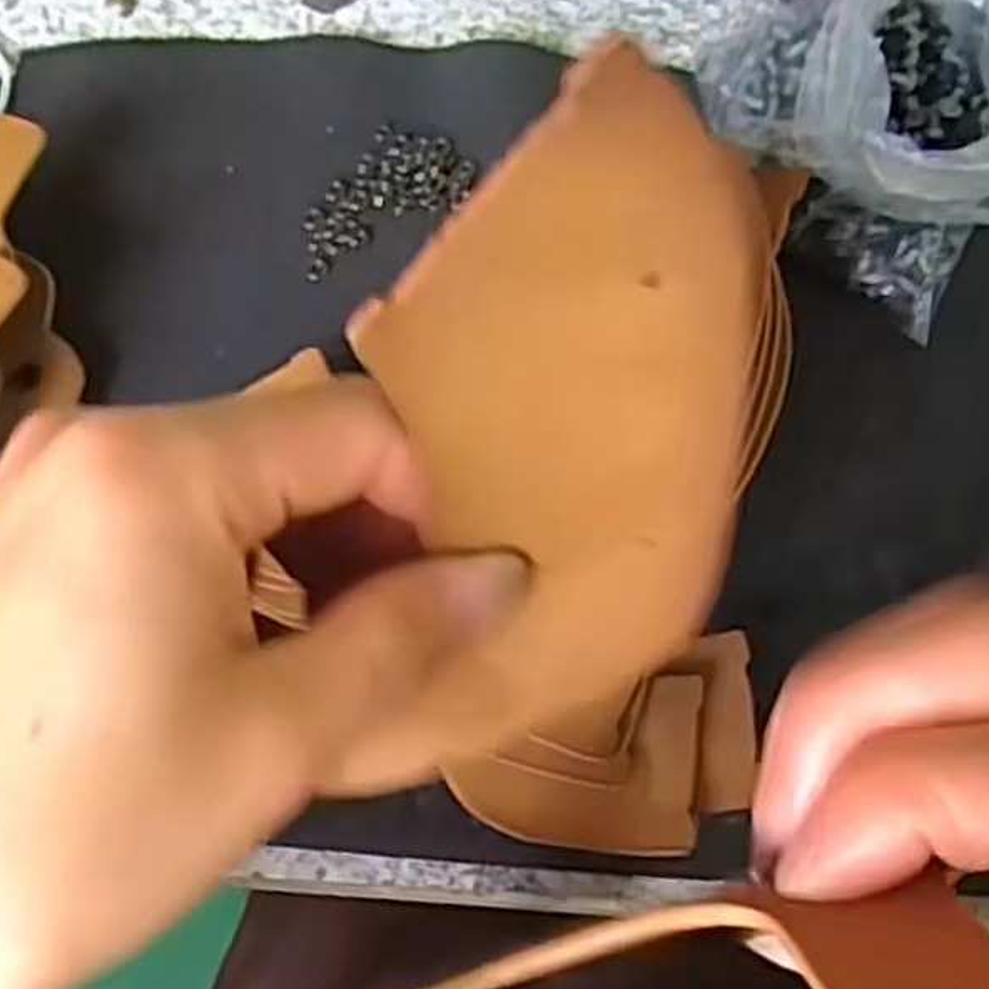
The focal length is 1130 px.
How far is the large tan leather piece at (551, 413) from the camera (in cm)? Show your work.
Edges: (614, 39), (585, 730)
Real size: about 10.6 cm
Size in pixels = sqrt((614 - 585)^2 + (730 - 39)^2) = 692 px
Depth = focal length * real size / size in pixels = 1130 * 10.6 / 692 = 17.3 cm
